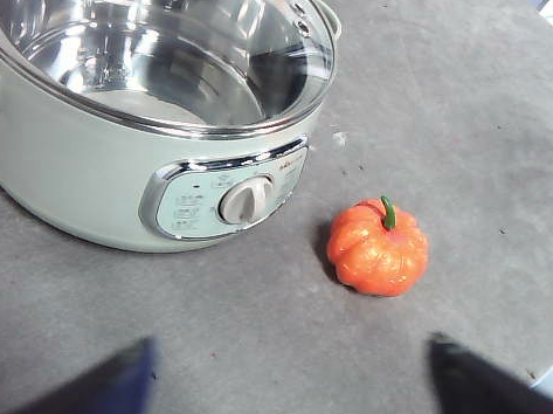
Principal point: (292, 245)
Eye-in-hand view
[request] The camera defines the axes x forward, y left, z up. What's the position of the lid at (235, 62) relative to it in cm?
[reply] (45.9, 4.9, 15.8)
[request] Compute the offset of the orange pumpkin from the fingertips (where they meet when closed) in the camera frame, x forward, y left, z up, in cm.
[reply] (29.1, -6.9, 2.5)
